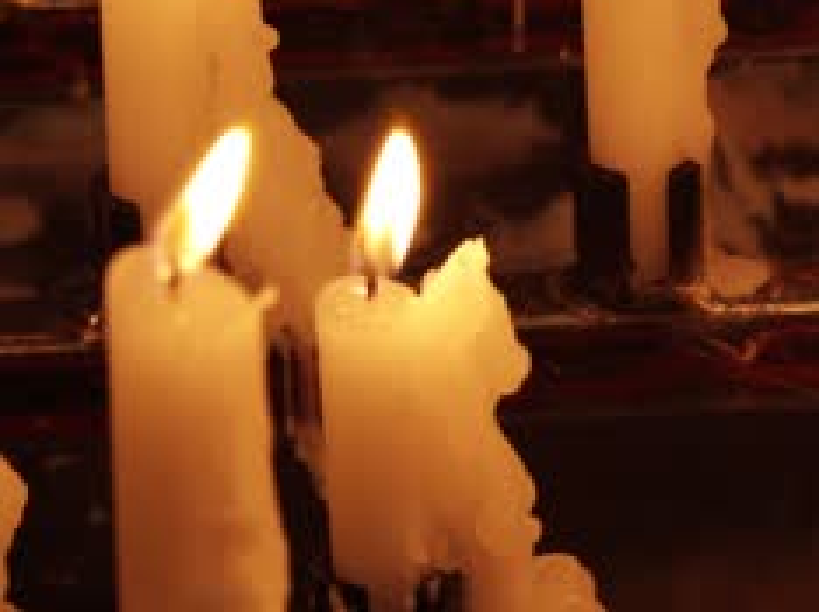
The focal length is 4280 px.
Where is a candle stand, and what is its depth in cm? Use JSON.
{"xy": [614, 232], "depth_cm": 78.4}
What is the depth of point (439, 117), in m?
1.03
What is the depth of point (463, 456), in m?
0.66
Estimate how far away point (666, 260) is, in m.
0.79
